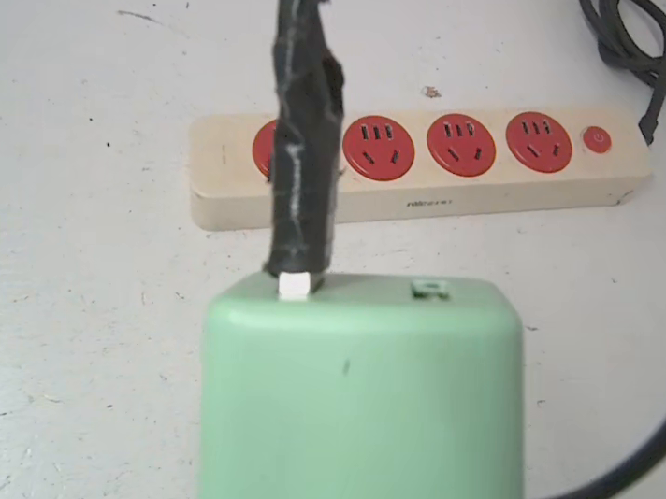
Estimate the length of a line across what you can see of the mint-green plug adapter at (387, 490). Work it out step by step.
Actual size ~ 3.7 cm
Opposite edges: (200, 483), (522, 495)
Apparent size = sqrt((522 - 200)**2 + (495 - 483)**2) = 322 px
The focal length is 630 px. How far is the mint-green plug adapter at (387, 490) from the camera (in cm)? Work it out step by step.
Depth = focal length * actual size / apparent size = 630 * 3.7 / 322 = 7.2 cm
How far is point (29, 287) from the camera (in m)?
0.277
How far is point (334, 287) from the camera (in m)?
0.083
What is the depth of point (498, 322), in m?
0.072
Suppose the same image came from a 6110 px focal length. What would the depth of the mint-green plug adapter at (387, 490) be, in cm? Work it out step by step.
Depth = focal length * actual size / apparent size = 6110 * 3.7 / 322 = 70.2 cm
